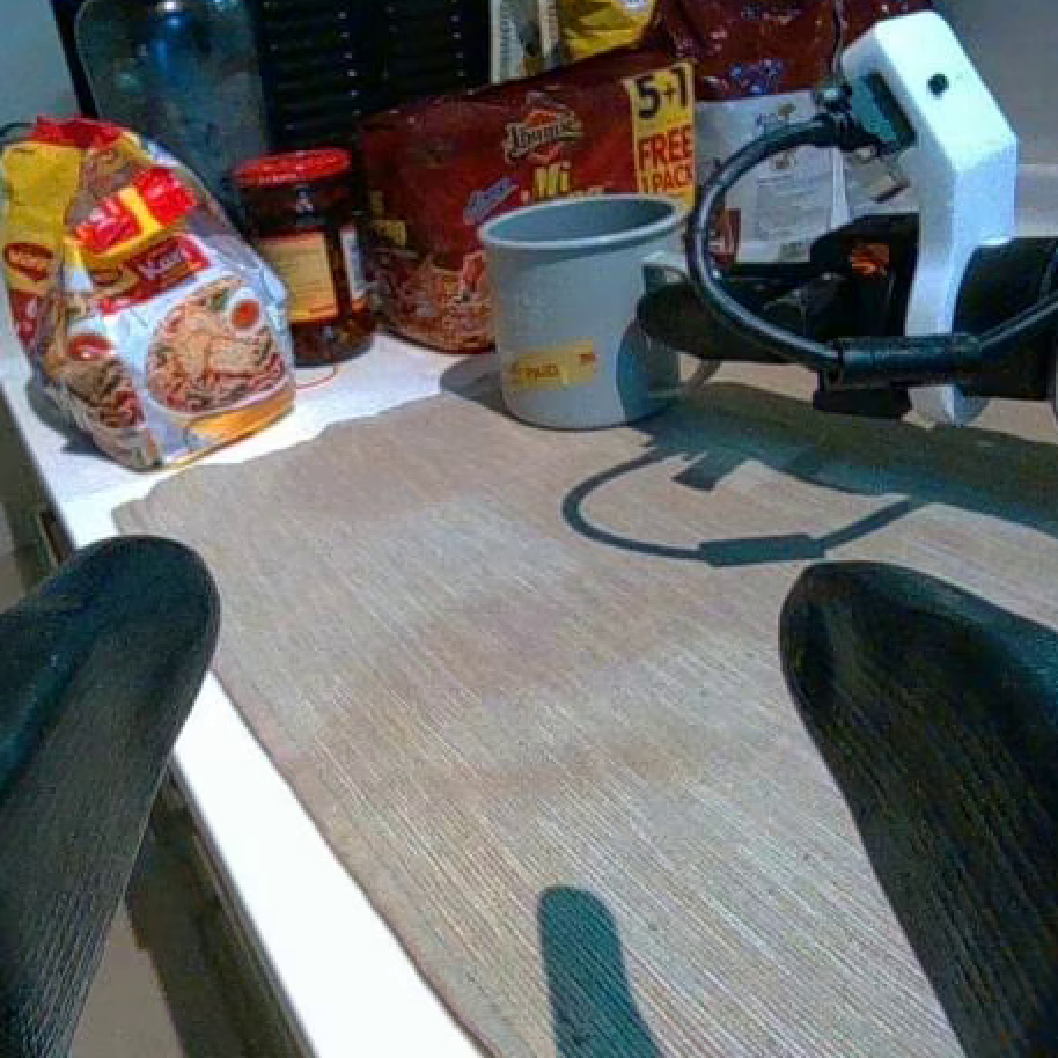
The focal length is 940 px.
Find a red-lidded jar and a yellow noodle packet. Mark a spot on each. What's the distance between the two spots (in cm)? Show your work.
Red-lidded jar: at (304, 248), depth ≈ 48.9 cm
Yellow noodle packet: at (140, 297), depth ≈ 40.7 cm
Gap in the image plane ≈ 7.5 cm
Depth gap = 48.9 - 40.7 = 8.2 cm
Distance = √(gap in the image plane² + depth gap²) = √(7.5² + 8.2²) = 11.1 cm
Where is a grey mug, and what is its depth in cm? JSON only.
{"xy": [582, 304], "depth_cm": 36.3}
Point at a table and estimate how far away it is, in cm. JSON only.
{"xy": [281, 839], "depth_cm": 22.0}
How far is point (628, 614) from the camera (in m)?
0.274
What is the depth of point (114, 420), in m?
0.412
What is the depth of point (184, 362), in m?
0.410
